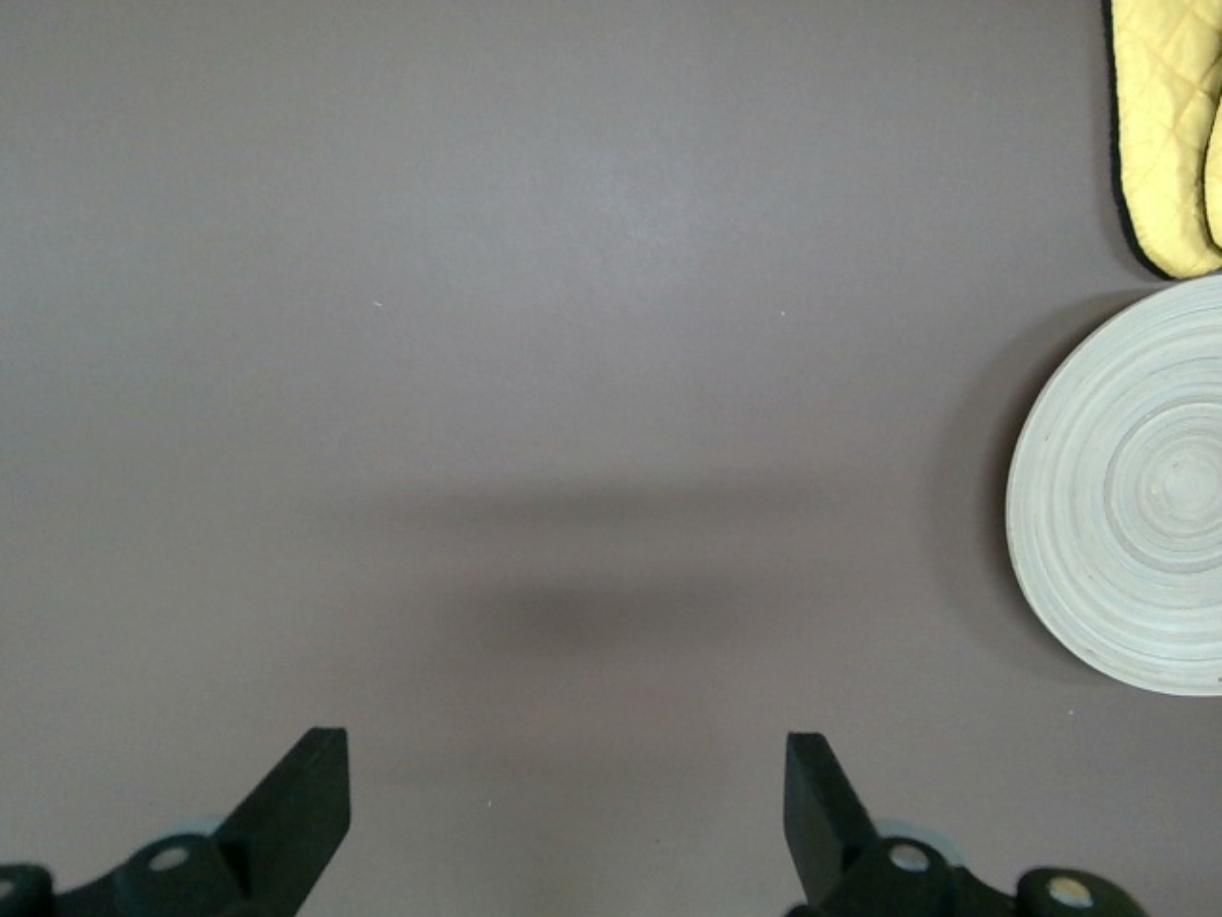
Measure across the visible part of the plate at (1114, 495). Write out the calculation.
Actual span ≈ 25.8 cm
Edges: (1114, 318), (1114, 677)
Span in the image = 677 - 318 = 359 px
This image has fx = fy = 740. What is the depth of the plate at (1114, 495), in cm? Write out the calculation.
Distance = focal length * actual span / span in the image = 740 * 25.8 / 359 = 53.2 cm
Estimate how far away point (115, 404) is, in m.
0.521
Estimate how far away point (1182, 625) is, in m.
0.539
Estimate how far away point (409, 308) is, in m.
0.512
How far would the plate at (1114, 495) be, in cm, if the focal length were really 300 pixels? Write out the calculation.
Distance = focal length * actual span / span in the image = 300 * 25.8 / 359 = 21.6 cm
